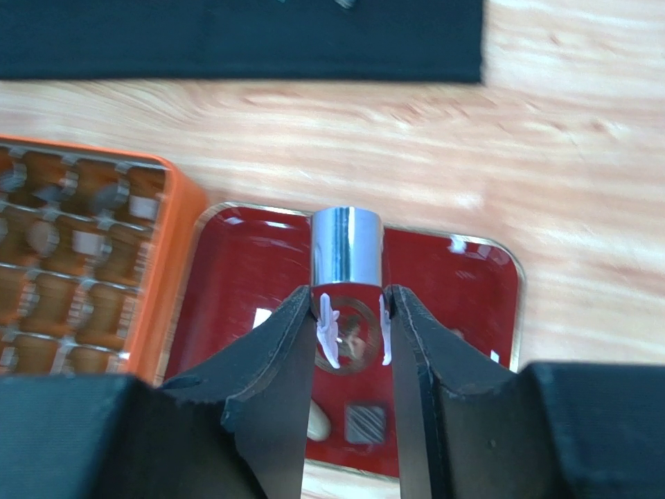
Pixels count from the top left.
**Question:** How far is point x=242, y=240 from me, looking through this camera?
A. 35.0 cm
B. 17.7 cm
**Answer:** A

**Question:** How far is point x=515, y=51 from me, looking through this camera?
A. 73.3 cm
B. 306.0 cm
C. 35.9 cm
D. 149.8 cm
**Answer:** C

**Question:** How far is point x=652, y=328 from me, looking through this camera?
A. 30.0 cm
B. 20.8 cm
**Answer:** A

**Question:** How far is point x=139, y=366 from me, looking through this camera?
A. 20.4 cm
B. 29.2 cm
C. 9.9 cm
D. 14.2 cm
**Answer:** B

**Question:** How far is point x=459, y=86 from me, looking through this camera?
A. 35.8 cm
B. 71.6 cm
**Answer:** A

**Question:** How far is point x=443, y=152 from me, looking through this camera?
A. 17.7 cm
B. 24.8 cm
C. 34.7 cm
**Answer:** C

